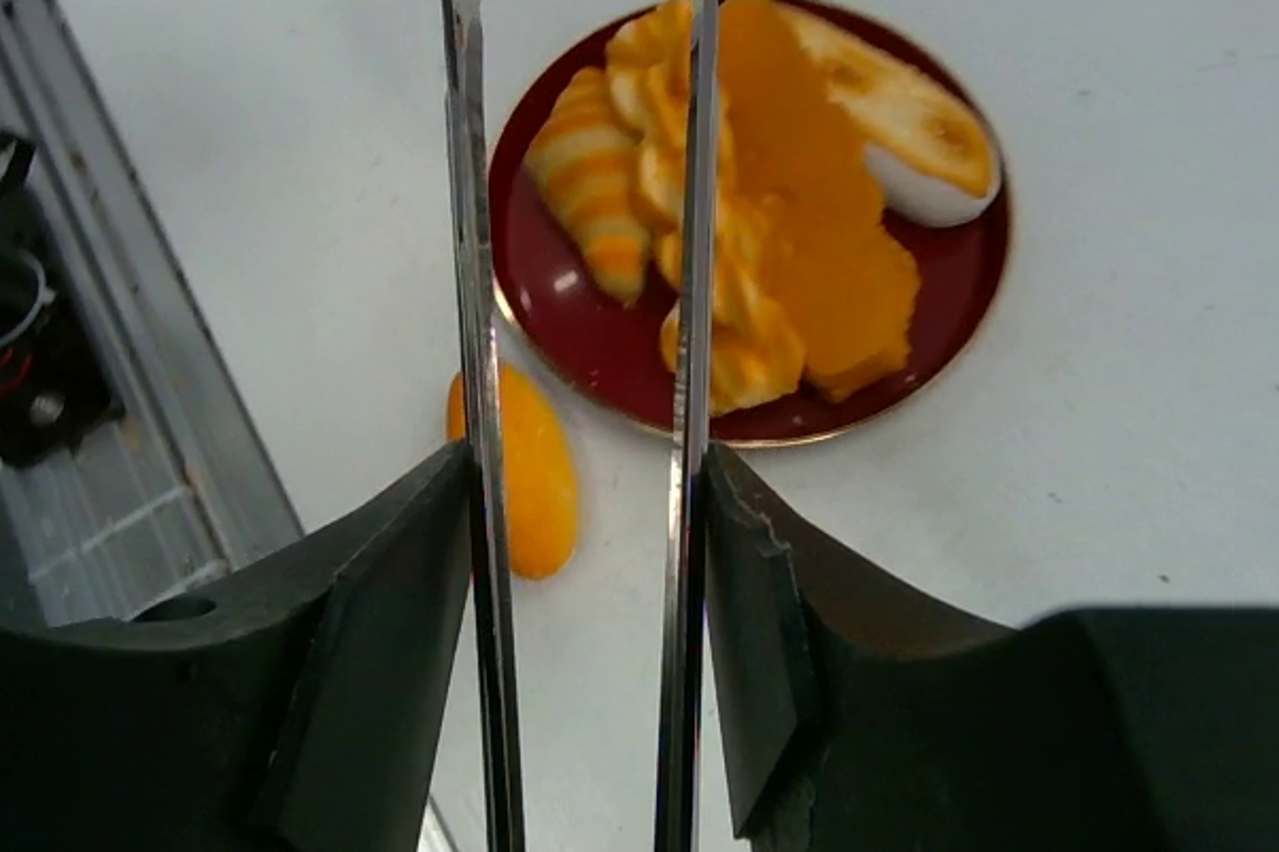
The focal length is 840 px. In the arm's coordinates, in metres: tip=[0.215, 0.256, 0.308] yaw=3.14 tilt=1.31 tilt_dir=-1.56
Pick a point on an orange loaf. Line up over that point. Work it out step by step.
Orange loaf: pixel (846, 285)
Going straight down, the gripper lands at: (649, 638)
Gap right in the image ≈ 0.104 m
Gap up in the image ≈ 0.163 m
Image right, in the arm's axes = (cos(yaw), sin(yaw)) = (cos(3.14), sin(3.14)) = (-1.000, 0.002)
Image up, in the arm's axes = (-sin(yaw), cos(yaw)) = (-0.002, -1.000)
Move = gap right × image right + gap up × image up = 0.104 × (-1.000, 0.002) + 0.163 × (-0.002, -1.000) = (-0.104, -0.163) m
Goal = tip + move = (0.215, 0.256) + (-0.104, -0.163) = (0.111, 0.093) m
Distance to move = √((-0.104)² + (-0.163)²) = 0.193 m
Lined up to begin with (within 0.02 m)? 0.193 ≥ 0.02, so no
